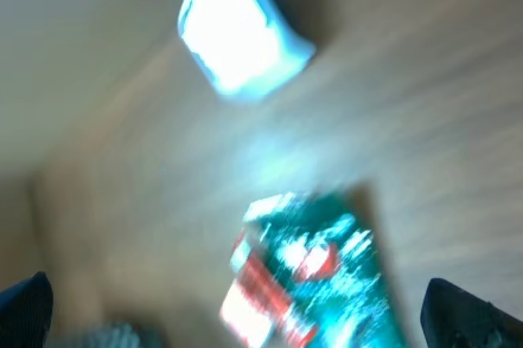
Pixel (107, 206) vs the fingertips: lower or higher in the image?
higher
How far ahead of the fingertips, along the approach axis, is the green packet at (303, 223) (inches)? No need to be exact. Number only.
11
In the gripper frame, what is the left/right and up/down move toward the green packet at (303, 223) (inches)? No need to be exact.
right: 3; down: 7
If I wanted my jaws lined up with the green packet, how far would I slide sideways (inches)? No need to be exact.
right: 3
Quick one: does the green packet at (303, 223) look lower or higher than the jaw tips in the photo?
higher
